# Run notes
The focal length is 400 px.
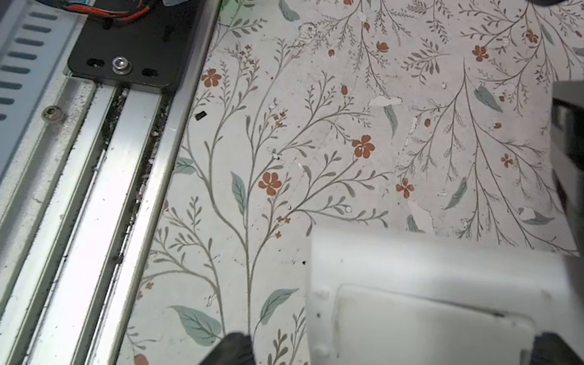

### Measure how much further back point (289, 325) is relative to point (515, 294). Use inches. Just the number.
6.9

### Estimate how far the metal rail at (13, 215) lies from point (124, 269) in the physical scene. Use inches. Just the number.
2.8

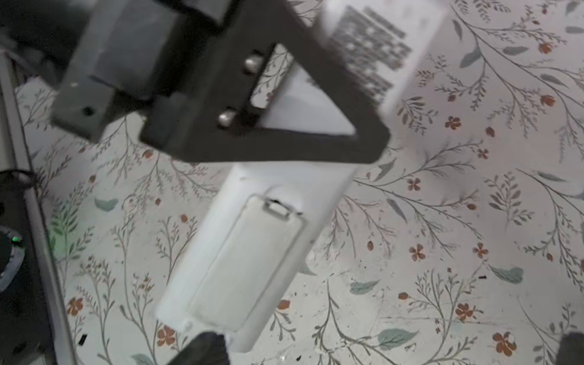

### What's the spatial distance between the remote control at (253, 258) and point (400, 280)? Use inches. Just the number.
7.4

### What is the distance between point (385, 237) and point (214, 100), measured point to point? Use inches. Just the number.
9.7

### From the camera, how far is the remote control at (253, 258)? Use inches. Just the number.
7.4

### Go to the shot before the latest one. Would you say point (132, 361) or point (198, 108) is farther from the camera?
point (198, 108)

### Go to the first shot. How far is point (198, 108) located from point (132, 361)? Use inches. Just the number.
6.1

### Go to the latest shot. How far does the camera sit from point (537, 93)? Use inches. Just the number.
14.6

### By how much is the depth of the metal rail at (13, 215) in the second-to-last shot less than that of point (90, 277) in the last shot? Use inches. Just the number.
5.3

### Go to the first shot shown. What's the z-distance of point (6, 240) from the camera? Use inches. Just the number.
11.3

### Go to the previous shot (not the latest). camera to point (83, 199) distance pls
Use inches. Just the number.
12.0

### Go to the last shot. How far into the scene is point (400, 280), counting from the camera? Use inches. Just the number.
13.1

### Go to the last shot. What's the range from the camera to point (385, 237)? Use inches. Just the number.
13.9

